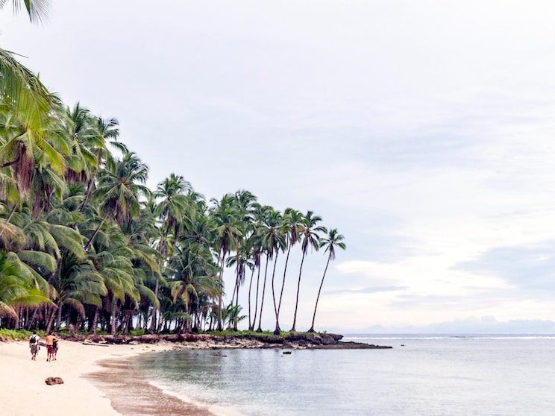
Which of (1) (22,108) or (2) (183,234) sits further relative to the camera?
(2) (183,234)

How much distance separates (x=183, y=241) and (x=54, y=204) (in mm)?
26400

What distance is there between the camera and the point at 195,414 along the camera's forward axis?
17.0m

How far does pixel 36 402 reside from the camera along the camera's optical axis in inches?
590

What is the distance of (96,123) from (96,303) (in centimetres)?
1736

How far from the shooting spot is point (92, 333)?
172ft

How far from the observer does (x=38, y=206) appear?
38743mm

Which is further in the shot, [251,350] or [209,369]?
[251,350]

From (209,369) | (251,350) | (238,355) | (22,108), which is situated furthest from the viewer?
(251,350)

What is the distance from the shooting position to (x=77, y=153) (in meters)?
40.7

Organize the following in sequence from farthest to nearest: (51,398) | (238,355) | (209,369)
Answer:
1. (238,355)
2. (209,369)
3. (51,398)

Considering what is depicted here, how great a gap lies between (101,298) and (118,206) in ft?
31.8

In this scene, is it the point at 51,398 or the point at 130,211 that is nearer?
the point at 51,398

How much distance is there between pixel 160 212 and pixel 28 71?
5337 centimetres

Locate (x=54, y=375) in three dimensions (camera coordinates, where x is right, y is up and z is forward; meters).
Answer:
(-9.07, -6.80, 22.83)

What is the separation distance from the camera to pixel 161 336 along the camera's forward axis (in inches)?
2341

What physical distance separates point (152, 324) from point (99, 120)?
78.0 ft

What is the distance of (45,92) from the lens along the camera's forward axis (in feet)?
34.9

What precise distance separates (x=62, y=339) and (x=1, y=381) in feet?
90.0

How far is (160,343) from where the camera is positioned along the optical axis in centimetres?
5813

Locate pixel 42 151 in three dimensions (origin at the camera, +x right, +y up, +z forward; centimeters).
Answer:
(-1165, 280, 2795)

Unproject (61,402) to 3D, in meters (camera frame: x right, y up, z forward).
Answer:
(-6.01, -5.41, 15.64)

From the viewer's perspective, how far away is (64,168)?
68.0 feet
